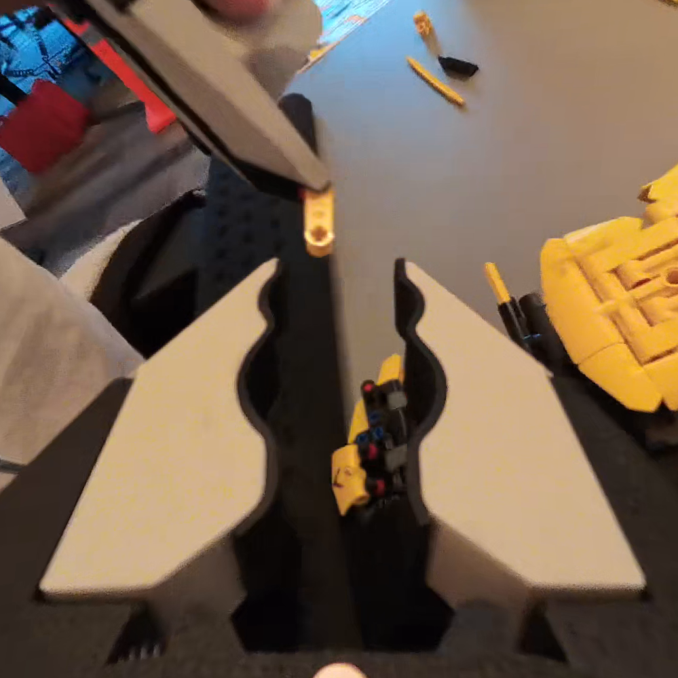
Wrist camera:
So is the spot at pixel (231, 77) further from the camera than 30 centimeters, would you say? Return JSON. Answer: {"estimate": false}
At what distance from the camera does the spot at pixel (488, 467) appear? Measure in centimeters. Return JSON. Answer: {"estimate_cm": 7.8}
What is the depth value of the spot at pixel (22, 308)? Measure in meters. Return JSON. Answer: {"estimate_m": 0.319}
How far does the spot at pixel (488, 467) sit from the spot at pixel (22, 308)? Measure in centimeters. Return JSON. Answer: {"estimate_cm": 31.8}
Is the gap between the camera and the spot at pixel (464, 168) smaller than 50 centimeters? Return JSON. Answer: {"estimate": true}
